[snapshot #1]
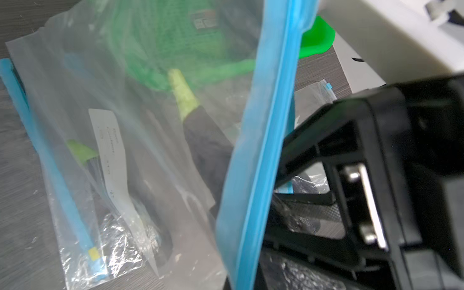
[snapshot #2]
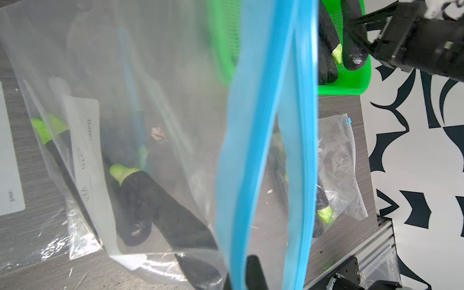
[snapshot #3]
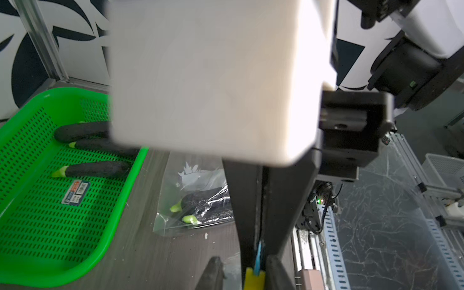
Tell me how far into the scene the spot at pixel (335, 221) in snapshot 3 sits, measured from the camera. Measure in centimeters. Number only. 56.2
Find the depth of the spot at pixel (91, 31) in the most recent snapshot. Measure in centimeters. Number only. 61.2
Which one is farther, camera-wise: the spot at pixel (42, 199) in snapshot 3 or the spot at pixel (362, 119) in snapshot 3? spot at pixel (42, 199) in snapshot 3
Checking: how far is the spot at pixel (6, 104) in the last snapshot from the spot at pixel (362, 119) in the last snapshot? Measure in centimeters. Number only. 77.4
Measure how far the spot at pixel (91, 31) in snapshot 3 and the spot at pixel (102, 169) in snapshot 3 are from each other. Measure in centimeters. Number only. 38.6
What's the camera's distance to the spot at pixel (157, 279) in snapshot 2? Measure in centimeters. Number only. 30.7
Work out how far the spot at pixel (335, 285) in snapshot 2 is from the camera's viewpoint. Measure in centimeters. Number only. 46.4
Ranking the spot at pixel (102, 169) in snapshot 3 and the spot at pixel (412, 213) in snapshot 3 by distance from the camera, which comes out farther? spot at pixel (412, 213) in snapshot 3
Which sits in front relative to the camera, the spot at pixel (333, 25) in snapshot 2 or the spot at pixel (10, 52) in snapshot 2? spot at pixel (10, 52) in snapshot 2
